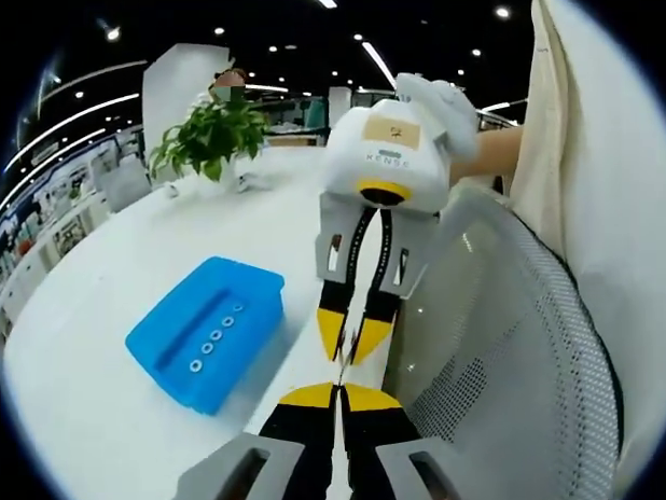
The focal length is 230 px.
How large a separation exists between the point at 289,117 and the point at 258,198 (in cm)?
498.5

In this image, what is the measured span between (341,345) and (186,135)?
666 millimetres

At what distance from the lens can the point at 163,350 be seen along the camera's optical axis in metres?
0.19

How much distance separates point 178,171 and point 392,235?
2.453 ft

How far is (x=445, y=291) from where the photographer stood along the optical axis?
0.840ft

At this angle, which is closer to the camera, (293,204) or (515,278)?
(515,278)

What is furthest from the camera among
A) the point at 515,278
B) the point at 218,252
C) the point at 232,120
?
the point at 232,120

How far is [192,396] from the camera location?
121 millimetres

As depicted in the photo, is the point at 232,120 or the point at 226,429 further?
the point at 232,120

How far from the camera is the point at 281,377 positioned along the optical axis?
0.19 metres

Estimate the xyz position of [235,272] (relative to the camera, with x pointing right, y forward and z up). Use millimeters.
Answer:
(-123, 267, -26)

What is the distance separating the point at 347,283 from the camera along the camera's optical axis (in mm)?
162

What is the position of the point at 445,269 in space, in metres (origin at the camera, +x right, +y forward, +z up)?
(0.147, 0.271, -0.024)

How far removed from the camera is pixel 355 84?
4.43m

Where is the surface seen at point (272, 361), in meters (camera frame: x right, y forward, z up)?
(-0.064, 0.207, -0.113)

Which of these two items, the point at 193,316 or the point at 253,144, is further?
the point at 253,144

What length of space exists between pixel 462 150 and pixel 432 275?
0.23 metres

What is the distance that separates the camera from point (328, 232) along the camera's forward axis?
0.16 meters

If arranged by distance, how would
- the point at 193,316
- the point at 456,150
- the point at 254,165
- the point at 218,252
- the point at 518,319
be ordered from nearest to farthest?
the point at 456,150
the point at 518,319
the point at 193,316
the point at 218,252
the point at 254,165

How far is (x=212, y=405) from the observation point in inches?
5.75

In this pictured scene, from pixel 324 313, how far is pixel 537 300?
17.2 centimetres

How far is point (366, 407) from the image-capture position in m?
0.07

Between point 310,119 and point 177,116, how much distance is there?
1.94 meters
